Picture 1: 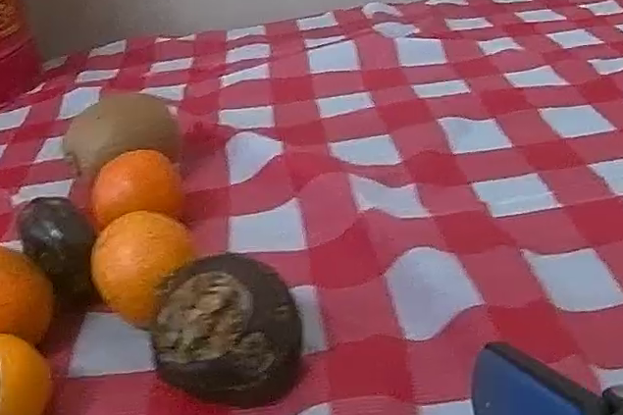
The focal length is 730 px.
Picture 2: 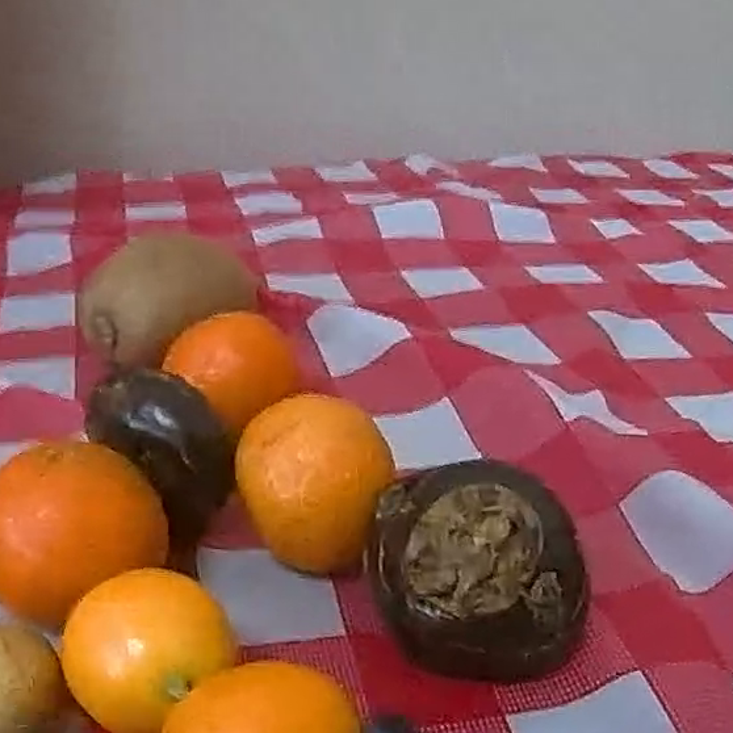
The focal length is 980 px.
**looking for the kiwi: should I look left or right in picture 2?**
left

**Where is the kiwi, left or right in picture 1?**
left

